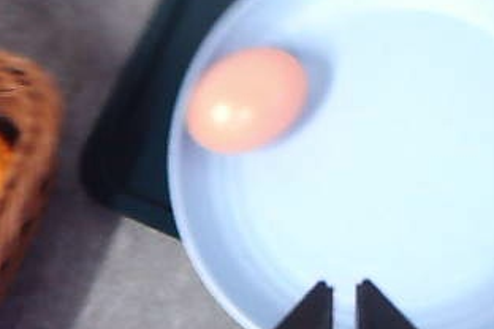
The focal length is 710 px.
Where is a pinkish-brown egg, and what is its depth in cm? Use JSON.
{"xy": [249, 98], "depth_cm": 31.5}
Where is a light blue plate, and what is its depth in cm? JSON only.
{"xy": [448, 171], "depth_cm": 32.6}
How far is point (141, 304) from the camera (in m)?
0.344
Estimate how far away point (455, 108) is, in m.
0.333
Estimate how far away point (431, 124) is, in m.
0.333
